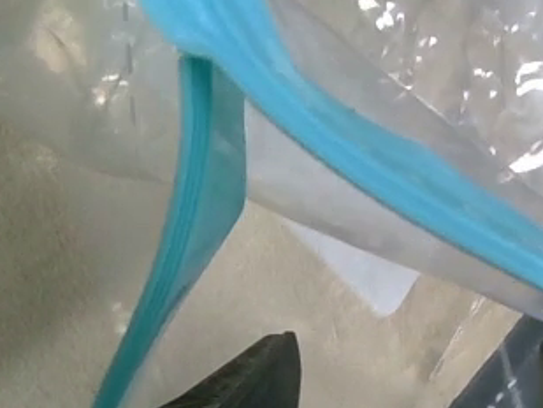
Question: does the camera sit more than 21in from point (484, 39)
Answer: no

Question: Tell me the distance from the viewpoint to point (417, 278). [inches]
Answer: about 9.4in

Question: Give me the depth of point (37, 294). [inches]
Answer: about 6.6in

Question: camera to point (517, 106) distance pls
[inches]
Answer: about 9.9in

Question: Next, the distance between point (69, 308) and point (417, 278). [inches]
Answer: about 4.3in

